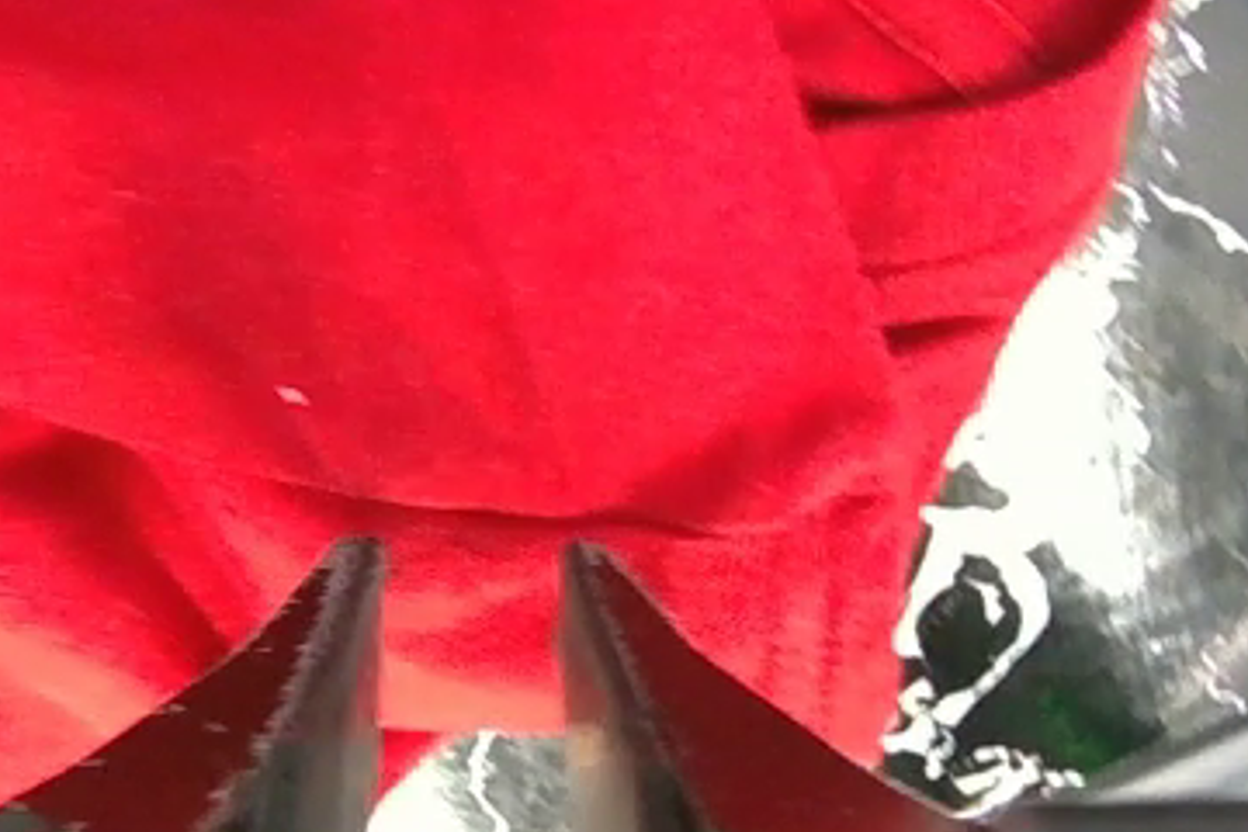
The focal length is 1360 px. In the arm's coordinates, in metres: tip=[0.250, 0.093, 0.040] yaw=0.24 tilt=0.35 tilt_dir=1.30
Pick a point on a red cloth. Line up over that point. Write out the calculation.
Red cloth: at (71, 88)
Spot straight below the gripper: (461, 561)
Error right in the picture ≈ -0.034 m
Error up in the picture ≈ 0.057 m
Picture right, in the arm's axes = (cos(yaw), sin(yaw)) = (cos(0.24), sin(0.24)) = (0.971, 0.238)
Picture up, in the arm's axes = (-sin(yaw), cos(yaw)) = (-0.238, 0.971)
Move = error right × picture right + error up × picture up = -0.034 × (0.971, 0.238) + 0.057 × (-0.238, 0.971) = (-0.047, 0.047) m
Goal = tip + move = (0.250, 0.093) + (-0.047, 0.047) = (0.203, 0.140) m
Length of the move = √((-0.047)² + 0.047²) = 0.066 m
Lined up already (within 0.02 m)? 0.066 ≥ 0.02, so no
